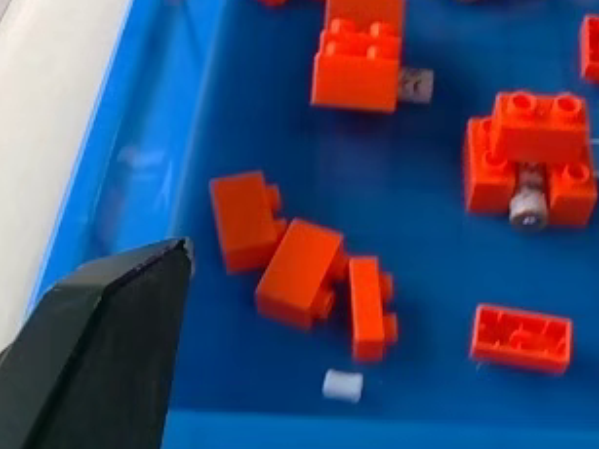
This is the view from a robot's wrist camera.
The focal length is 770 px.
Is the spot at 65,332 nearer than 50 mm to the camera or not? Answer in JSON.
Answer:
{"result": false}
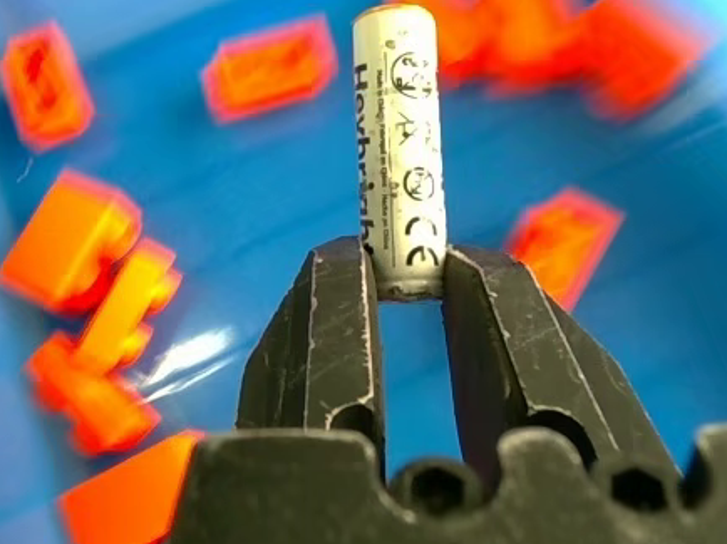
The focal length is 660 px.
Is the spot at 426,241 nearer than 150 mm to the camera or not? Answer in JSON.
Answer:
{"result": true}
